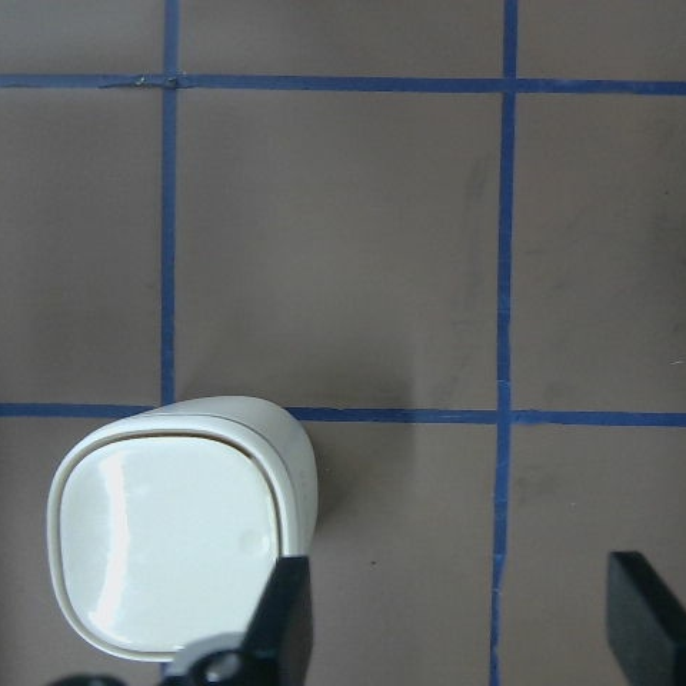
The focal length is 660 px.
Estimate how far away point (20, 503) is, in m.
0.484
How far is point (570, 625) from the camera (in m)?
0.486
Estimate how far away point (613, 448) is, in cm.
47.9
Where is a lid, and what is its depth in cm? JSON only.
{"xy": [165, 546], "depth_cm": 34.9}
